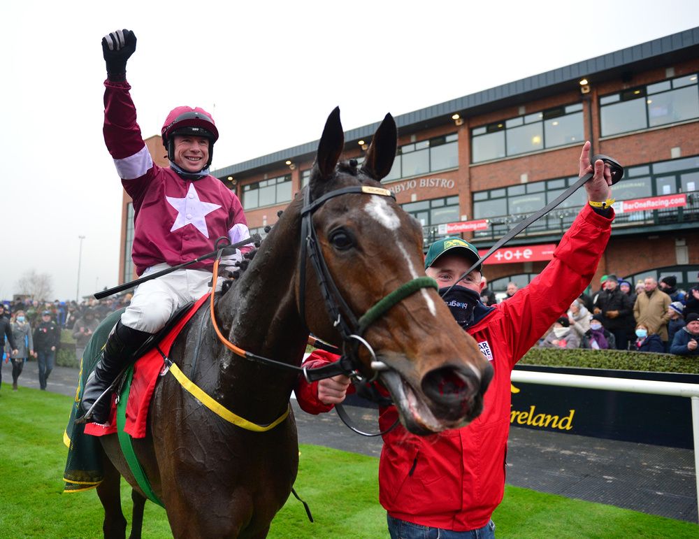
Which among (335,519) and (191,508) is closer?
(191,508)

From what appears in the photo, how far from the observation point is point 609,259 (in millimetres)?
18984

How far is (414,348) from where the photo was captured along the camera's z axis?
1229mm

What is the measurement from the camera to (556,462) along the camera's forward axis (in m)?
5.49

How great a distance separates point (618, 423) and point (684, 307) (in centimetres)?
361

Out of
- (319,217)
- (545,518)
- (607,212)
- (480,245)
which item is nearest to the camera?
(319,217)

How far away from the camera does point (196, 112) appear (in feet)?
9.10

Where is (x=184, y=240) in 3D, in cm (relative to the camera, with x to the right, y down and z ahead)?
(-91, -16, 258)

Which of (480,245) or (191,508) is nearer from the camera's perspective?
(191,508)

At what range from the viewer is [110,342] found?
2355 millimetres

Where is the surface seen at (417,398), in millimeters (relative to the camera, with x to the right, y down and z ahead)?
(177, 333, 1215)

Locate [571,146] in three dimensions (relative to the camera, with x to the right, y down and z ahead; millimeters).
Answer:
(9523, -5279, 20109)

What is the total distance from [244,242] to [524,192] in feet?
68.6

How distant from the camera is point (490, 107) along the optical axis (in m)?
22.1

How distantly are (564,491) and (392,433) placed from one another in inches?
137

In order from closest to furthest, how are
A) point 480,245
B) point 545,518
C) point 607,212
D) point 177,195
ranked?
point 607,212 < point 177,195 < point 545,518 < point 480,245

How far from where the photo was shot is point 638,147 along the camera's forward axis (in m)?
18.8

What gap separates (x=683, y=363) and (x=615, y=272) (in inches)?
557

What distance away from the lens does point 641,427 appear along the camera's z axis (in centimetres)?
548

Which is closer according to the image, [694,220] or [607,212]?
[607,212]

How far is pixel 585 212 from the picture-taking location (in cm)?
218

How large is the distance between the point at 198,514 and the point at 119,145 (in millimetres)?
1779

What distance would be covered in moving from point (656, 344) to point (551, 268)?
7.01 meters
